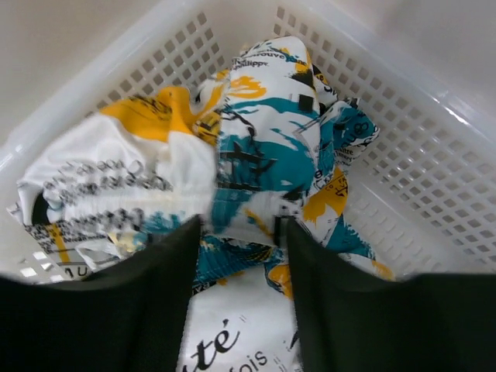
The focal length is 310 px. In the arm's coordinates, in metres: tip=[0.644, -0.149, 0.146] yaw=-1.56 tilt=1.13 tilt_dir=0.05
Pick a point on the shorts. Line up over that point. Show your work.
Shorts: at (263, 148)
Going straight down, the gripper lands at: (242, 222)
Error right in the image ~ 0.011 m
Error up in the image ~ 0.034 m
Image right, in the arm's axes = (cos(yaw), sin(yaw)) = (cos(-1.56), sin(-1.56)) = (0.011, -1.000)
Image up, in the arm's axes = (-sin(yaw), cos(yaw)) = (1.000, 0.011)
Move = error right * image right + error up * image up = 0.011 * (0.011, -1.000) + 0.034 * (1.000, 0.011) = (0.034, -0.011) m
Target = tip + move = (0.644, -0.149) + (0.034, -0.011) = (0.678, -0.160) m
Distance to move = sqrt(0.034**2 + (-0.011)**2) = 0.036 m
Lined up to begin with (within 0.02 m)? 0.036 >= 0.02, so no
